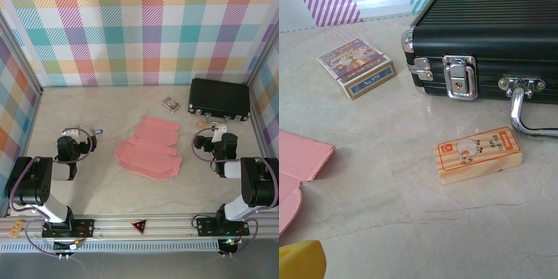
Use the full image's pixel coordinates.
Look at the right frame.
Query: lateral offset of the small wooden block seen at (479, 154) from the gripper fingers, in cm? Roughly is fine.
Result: 2 centimetres to the right
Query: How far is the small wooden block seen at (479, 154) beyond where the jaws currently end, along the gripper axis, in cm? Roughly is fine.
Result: 10 centimetres
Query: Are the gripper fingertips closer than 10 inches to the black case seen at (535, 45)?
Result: yes
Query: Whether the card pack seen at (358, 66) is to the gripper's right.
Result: no
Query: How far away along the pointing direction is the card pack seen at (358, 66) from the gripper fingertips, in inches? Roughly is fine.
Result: 9 inches
